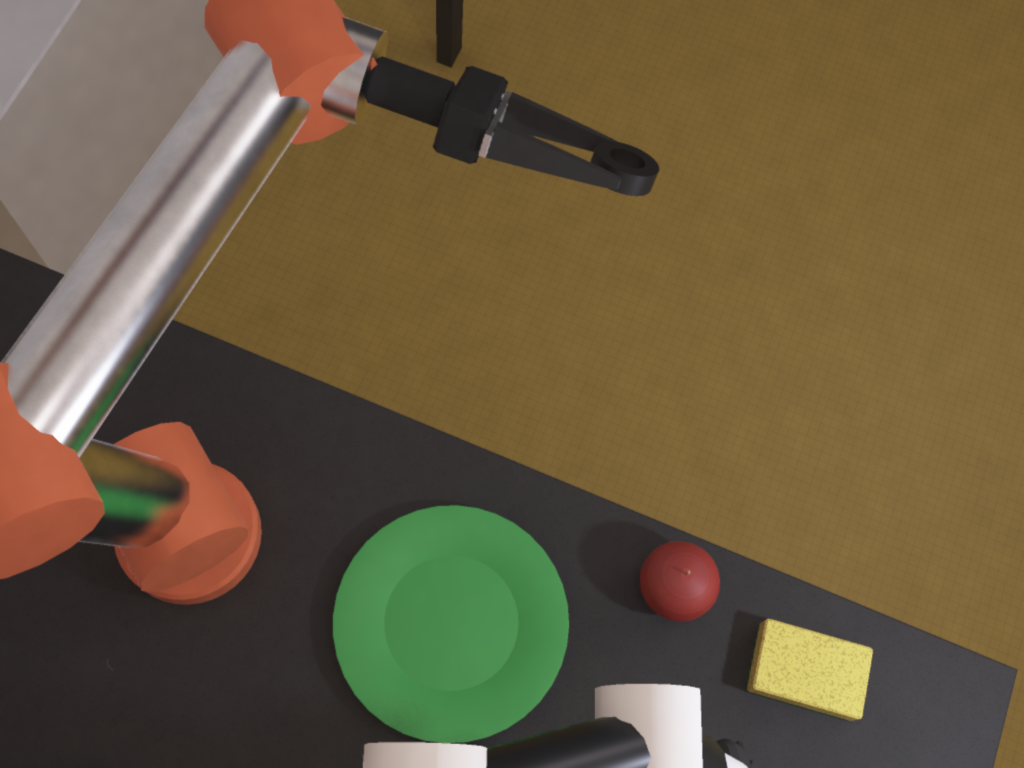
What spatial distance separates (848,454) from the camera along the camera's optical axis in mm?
2090

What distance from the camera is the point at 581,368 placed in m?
2.12

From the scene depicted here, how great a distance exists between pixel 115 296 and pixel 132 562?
0.935 ft

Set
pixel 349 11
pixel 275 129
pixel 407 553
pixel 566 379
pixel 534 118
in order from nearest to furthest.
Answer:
pixel 275 129
pixel 534 118
pixel 407 553
pixel 566 379
pixel 349 11

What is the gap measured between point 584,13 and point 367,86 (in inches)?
59.70

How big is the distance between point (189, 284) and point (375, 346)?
1217 mm

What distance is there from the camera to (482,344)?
6.961 feet

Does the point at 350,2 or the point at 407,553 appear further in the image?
the point at 350,2

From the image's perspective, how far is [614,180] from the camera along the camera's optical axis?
967mm

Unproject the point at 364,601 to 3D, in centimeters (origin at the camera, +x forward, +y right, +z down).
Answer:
(115.4, -14.4, 21.2)

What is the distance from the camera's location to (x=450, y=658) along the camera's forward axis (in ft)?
3.76

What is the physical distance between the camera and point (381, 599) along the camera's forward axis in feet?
3.80

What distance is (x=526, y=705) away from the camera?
44.32 inches

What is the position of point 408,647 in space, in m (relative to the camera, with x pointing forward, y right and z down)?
(1.147, -0.100, 0.256)

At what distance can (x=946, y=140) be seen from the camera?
7.642 feet

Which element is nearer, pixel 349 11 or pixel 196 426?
pixel 196 426

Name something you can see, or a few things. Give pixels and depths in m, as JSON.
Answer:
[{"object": "plate", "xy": [450, 624], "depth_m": 1.157}]

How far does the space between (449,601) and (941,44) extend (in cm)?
180.1
